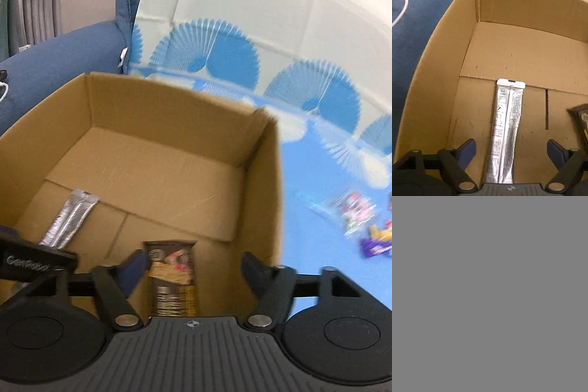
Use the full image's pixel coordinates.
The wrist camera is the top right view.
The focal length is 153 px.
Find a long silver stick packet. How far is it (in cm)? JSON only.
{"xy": [505, 130], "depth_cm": 18.7}
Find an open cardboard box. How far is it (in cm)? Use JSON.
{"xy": [537, 7], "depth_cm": 22.3}
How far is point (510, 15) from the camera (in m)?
0.24
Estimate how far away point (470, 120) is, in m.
0.20
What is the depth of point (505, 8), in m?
0.23
